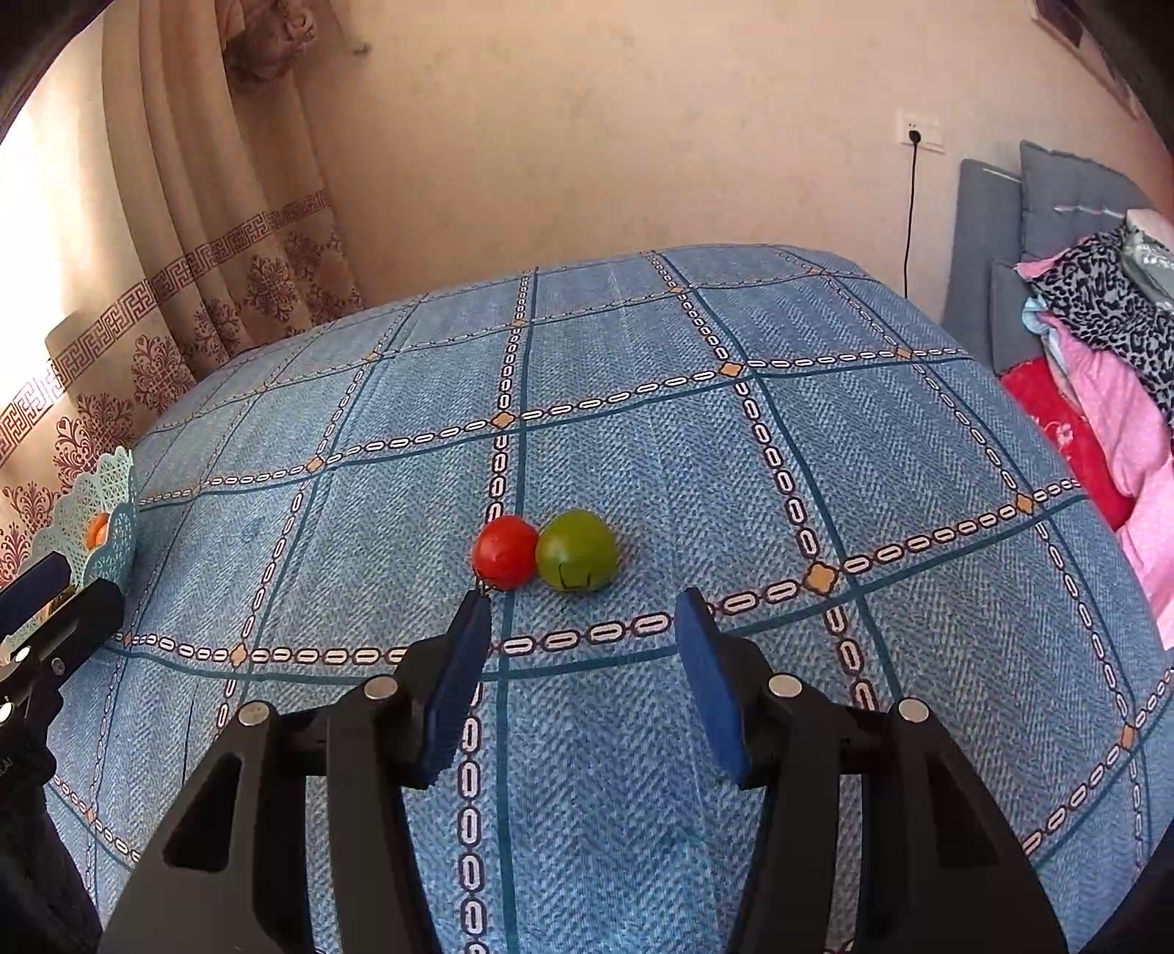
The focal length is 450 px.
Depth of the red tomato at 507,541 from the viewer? 15.8 cm
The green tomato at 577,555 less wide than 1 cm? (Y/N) N
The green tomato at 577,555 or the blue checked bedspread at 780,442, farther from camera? the blue checked bedspread
